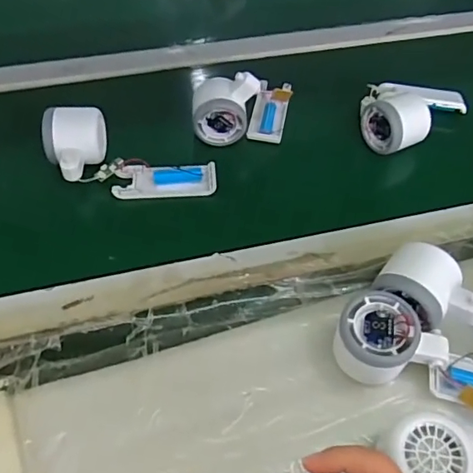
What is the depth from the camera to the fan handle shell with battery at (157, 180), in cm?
52.9
